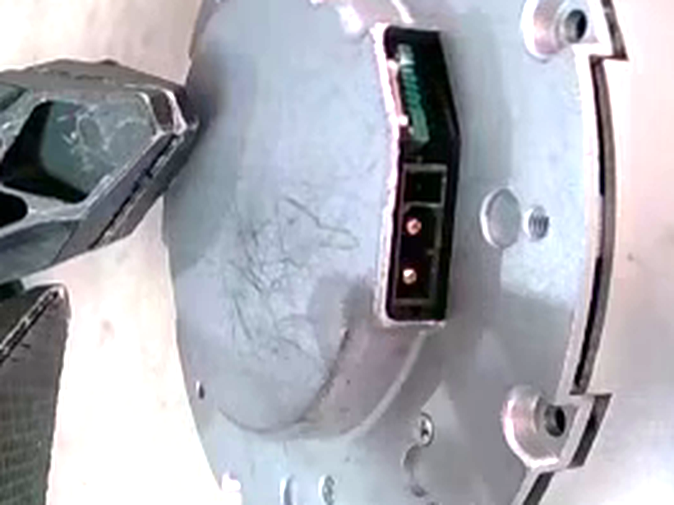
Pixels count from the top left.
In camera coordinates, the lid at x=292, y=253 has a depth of 11 centimetres.
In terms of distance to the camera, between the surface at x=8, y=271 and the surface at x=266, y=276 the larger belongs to the surface at x=8, y=271.
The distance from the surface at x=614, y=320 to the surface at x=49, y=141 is 9 centimetres.
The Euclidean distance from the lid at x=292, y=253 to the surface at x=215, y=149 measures 2 centimetres.
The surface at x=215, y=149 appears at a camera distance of 13 centimetres.
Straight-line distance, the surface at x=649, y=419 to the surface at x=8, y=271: 10 centimetres.
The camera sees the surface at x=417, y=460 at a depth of 10 centimetres.
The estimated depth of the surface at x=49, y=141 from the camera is 14 centimetres.
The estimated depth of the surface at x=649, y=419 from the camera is 9 centimetres.
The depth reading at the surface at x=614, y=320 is 8 centimetres.
